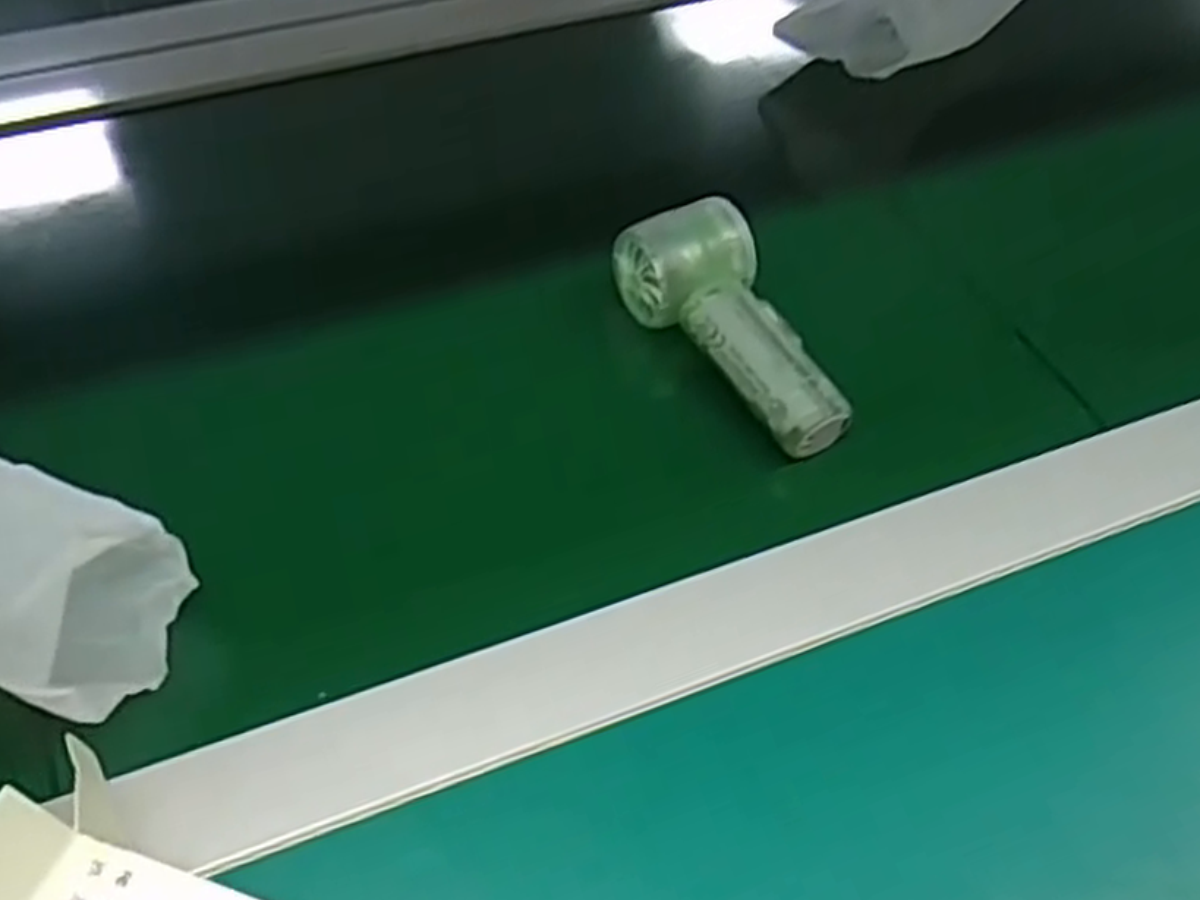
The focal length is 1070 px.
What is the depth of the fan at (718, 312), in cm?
40.7
